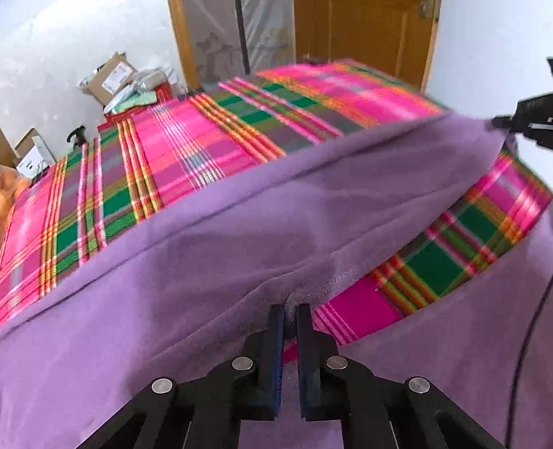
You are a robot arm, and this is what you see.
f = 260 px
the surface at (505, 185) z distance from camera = 214 mm.
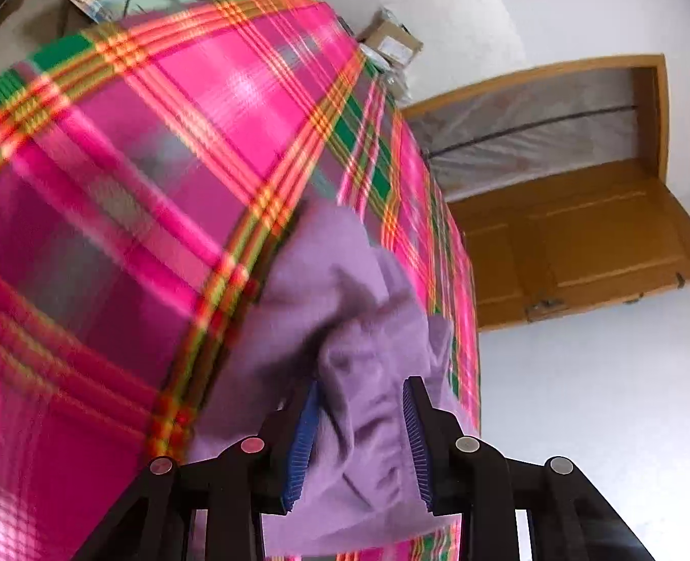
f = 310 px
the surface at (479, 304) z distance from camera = 1384 mm.
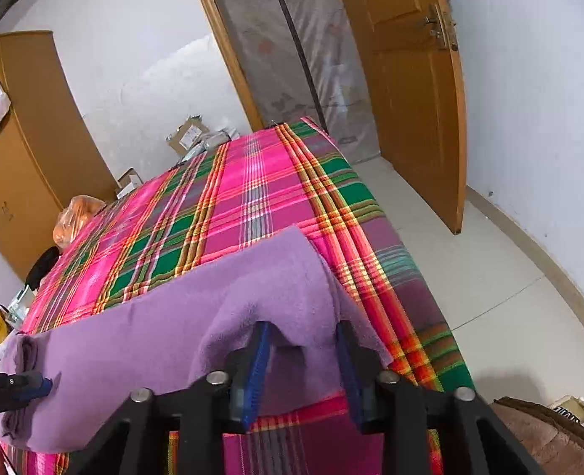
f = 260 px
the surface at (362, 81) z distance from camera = 1541 mm.
